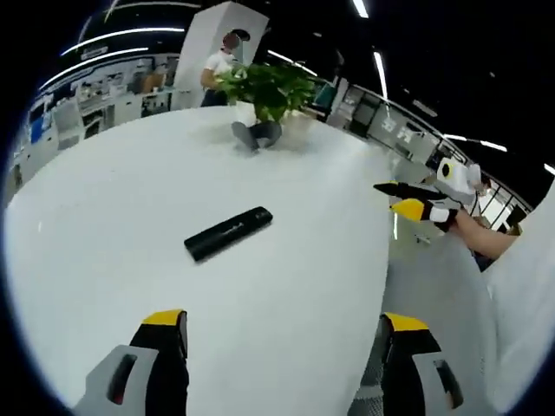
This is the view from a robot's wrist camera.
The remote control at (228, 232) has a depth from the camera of ten inches.
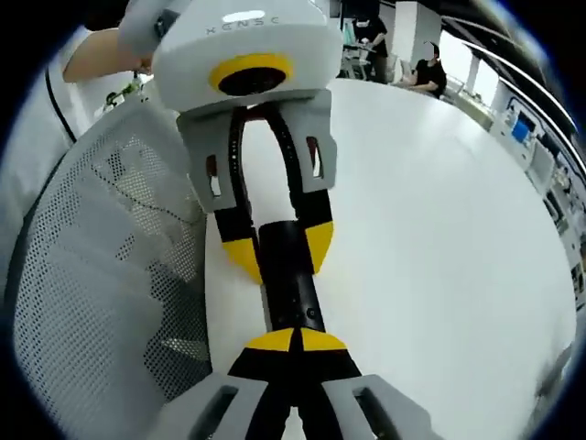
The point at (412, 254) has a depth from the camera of seven inches.
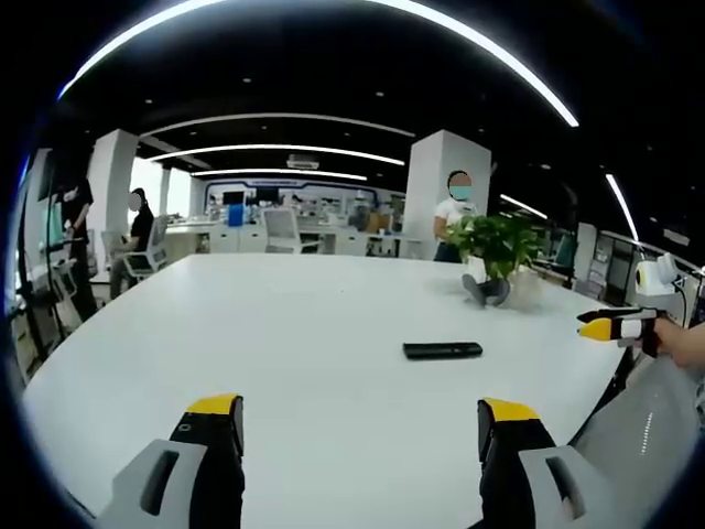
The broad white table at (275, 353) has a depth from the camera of thirteen inches.
